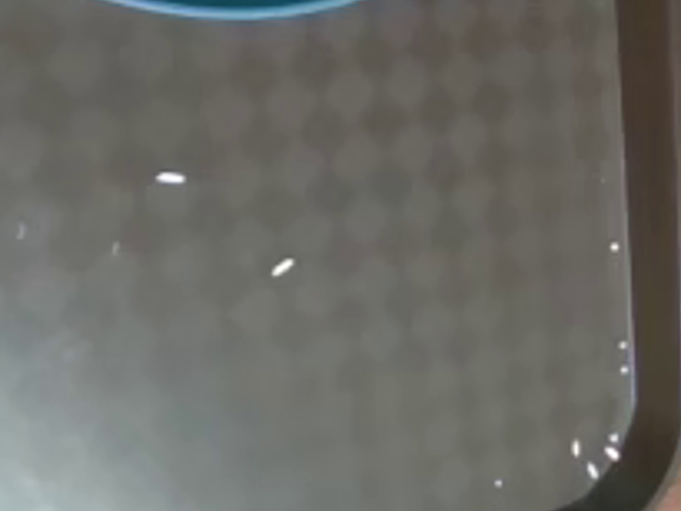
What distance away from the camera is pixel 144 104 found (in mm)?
278

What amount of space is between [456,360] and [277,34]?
0.110 m

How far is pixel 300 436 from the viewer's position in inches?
12.21

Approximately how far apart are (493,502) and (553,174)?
106 mm

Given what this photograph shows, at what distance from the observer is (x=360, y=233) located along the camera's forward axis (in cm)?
30.8

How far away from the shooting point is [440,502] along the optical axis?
1.093 ft

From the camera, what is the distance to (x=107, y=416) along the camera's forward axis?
0.286m

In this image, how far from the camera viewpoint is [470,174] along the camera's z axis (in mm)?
319

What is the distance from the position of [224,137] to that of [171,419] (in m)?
0.077

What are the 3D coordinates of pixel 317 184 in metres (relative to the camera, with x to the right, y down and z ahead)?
(-0.006, -0.019, 0.300)

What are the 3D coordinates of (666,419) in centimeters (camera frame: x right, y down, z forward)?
(11.0, 5.6, 35.5)

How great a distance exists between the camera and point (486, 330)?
33.1 centimetres

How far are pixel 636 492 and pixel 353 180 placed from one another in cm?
14.8

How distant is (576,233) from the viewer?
33.8cm

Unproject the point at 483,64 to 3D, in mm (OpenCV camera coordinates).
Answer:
(42, -55, 316)

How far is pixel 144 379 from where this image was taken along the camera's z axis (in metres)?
0.289

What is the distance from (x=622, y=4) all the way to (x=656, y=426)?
0.138 meters

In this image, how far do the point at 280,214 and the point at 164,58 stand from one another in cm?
5.1
